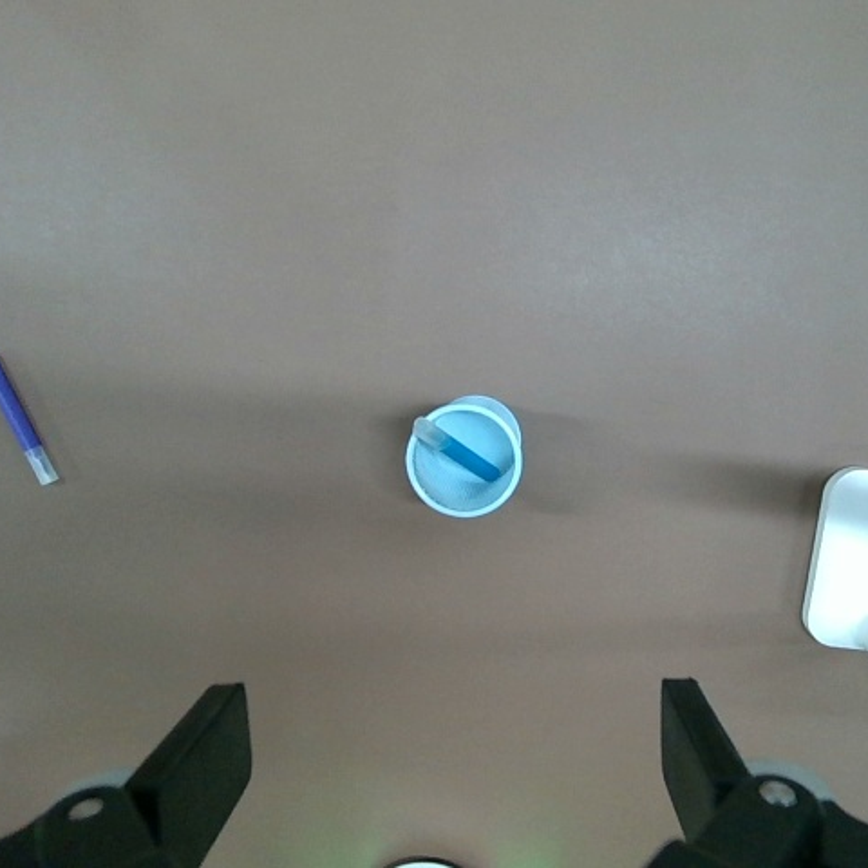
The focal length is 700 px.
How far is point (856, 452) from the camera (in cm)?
62.5
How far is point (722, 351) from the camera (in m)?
0.615
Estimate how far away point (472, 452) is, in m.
0.625
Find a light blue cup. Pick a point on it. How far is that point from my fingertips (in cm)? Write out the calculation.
Where the fingertips would meet: pixel (455, 691), depth ≈ 16.4 cm
Light blue cup: pixel (454, 480), depth ≈ 62.0 cm
Forward = object depth - fingertip depth = 62.0 - 16.4 = 45.6 cm
Right of the fingertips ≈ -3.0 cm
Down from the fingertips ≈ -2.2 cm
Straight-line distance = sqrt(forward^2 + right^2 + down^2) = sqrt(45.6^2 + (-3.0)^2 + (-2.2)^2) = 45.8 cm
